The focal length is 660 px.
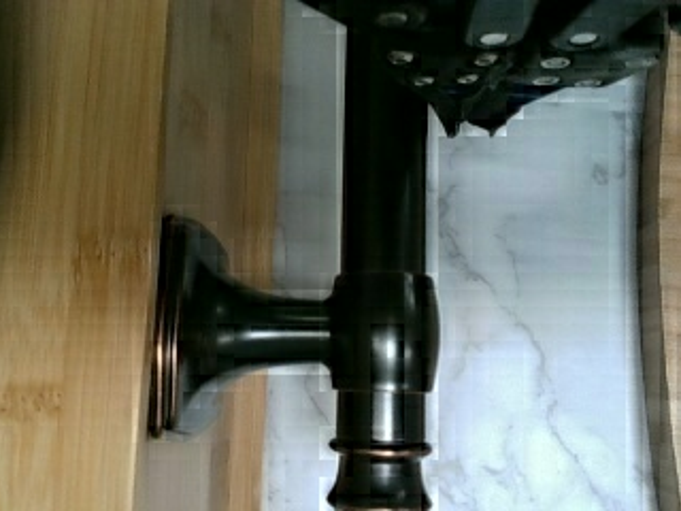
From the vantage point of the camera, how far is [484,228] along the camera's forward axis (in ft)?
1.03

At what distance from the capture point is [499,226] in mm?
313

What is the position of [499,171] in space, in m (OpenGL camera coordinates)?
(0.077, 0.041, -0.317)

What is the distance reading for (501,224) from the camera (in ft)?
1.03

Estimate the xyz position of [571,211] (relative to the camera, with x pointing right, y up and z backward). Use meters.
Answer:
(0.109, 0.021, -0.310)

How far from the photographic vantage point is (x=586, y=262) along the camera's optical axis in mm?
306

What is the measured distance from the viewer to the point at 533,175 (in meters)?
0.32

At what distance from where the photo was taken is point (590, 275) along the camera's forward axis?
0.30 metres

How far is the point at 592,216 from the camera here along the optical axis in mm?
309

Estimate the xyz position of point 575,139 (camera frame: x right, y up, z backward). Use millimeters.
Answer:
(113, 56, -316)

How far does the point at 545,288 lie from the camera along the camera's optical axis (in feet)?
1.00

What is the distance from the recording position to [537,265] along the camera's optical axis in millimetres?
308
